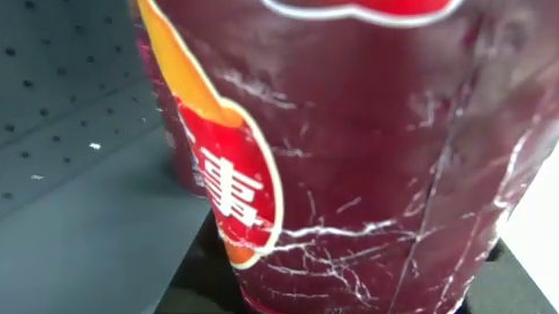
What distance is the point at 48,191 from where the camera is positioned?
1.065ft

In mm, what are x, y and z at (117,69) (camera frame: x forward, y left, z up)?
(335, 139, 76)

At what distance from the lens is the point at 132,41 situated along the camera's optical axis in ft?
1.116

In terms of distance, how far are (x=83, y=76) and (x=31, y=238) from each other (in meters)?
0.132

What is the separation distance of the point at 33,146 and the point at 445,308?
0.324 metres

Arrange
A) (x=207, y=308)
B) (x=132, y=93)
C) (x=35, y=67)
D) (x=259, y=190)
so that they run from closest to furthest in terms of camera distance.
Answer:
(x=259, y=190) → (x=207, y=308) → (x=35, y=67) → (x=132, y=93)

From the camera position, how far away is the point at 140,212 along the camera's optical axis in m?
0.311

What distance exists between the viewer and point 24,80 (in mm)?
280

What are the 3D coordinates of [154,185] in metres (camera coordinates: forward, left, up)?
(0.333, 0.108, -0.025)

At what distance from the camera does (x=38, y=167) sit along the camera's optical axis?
31.1 centimetres

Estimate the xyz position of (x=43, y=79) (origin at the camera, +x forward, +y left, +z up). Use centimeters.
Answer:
(28.9, 17.4, 5.7)

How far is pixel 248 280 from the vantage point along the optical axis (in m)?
0.067

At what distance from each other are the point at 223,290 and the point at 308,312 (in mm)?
20

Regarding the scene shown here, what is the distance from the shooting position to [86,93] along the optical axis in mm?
321

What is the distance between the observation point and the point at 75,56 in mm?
302

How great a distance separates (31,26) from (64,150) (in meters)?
0.100

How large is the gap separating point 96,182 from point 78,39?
11.9 centimetres

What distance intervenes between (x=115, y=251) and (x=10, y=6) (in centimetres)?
17.8

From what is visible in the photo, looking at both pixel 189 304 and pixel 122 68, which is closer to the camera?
pixel 189 304

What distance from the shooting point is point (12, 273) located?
0.888 feet

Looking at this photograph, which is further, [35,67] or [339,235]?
[35,67]

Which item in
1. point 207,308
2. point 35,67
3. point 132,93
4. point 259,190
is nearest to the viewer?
point 259,190

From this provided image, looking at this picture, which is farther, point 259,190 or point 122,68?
point 122,68
